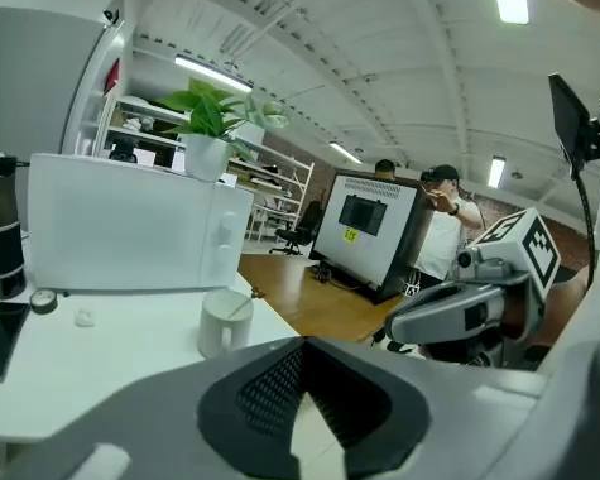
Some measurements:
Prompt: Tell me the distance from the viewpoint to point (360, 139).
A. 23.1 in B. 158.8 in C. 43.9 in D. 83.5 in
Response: B. 158.8 in

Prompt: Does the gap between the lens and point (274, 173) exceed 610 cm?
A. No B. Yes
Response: A. No

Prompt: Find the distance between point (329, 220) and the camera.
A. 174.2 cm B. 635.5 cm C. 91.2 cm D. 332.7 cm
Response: C. 91.2 cm

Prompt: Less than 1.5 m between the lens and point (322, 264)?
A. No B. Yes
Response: B. Yes

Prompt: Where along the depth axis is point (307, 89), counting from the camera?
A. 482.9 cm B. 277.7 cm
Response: B. 277.7 cm

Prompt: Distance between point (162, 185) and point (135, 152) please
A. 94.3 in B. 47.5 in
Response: A. 94.3 in

